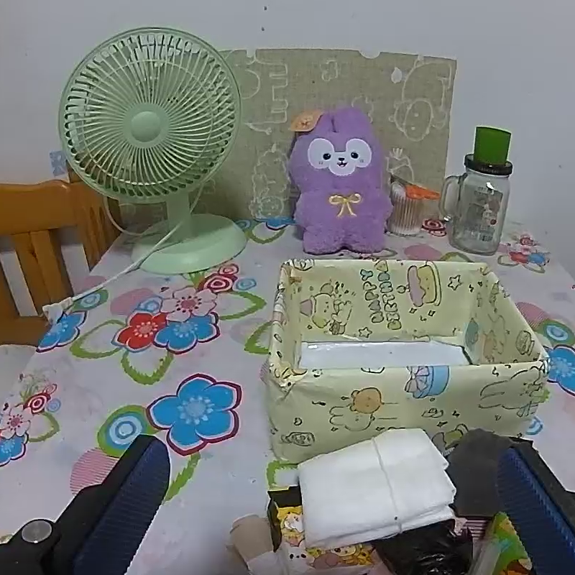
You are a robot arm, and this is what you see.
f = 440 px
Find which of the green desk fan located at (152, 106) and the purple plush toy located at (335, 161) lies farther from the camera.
The purple plush toy is deeper.
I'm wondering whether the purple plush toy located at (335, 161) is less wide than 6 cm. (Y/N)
N
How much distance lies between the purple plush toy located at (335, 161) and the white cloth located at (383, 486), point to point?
Close to 46.8 cm.
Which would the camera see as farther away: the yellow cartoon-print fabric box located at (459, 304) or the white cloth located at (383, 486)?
Looks like the yellow cartoon-print fabric box.
